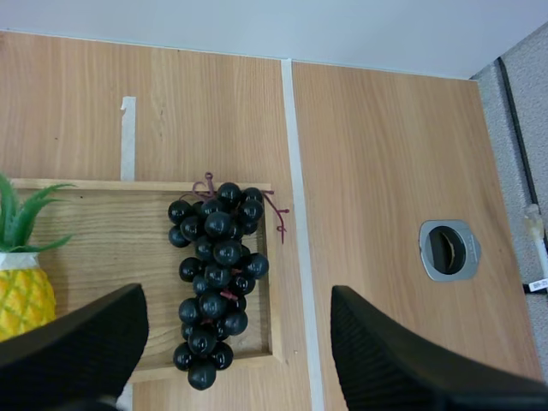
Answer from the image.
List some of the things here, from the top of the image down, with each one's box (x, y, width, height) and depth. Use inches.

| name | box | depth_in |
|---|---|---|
| yellow toy pineapple | [0, 174, 70, 168] | 8.5 |
| wooden tray | [13, 179, 269, 203] | 11.3 |
| black grape bunch | [168, 182, 101, 208] | 9.9 |

